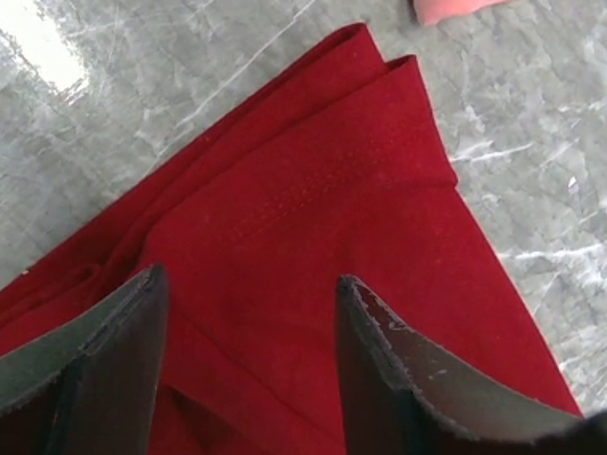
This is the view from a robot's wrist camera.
**Can you tell me the distance from the gripper's fingers to the red cloth at pixel [321, 183], in millimetres? Leave out the unit.**
72

